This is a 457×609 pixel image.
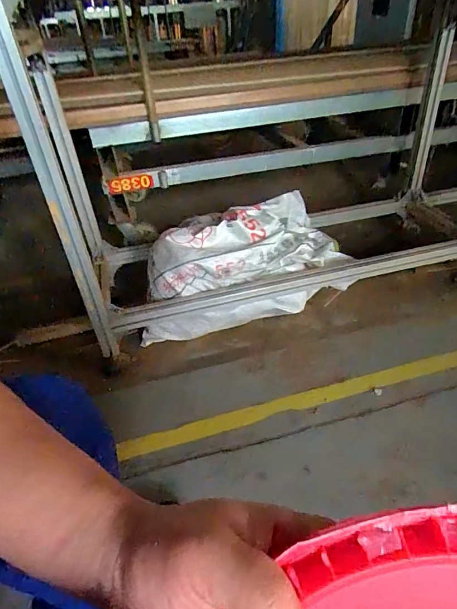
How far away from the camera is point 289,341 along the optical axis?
105.3 centimetres

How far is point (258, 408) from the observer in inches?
35.61

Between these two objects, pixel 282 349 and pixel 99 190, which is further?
pixel 99 190

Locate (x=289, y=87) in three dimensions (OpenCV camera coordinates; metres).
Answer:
(0.152, -0.540, 1.006)

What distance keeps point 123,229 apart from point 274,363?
72.2 cm

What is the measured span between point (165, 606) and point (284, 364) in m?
0.84

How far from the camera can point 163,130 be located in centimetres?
113.4

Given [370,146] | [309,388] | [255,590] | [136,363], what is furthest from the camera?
[370,146]

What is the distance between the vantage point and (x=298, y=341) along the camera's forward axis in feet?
3.46

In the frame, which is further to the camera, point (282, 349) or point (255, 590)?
point (282, 349)

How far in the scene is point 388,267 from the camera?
40.73 inches

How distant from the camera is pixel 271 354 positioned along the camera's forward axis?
1034 mm

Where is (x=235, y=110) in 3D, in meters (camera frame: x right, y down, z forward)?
(0.019, -0.516, 1.073)

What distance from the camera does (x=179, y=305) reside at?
3.272ft

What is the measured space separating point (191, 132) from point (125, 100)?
193 millimetres

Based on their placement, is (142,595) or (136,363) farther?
(136,363)

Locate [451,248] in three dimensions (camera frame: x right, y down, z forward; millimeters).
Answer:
(589, -147, 1043)

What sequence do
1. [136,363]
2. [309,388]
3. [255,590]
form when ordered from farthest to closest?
1. [136,363]
2. [309,388]
3. [255,590]

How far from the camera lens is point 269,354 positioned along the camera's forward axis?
1.03m

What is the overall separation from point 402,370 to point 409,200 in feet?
1.97

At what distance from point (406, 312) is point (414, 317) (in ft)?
0.08

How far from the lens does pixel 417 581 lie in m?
0.18

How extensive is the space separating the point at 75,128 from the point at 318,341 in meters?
0.90
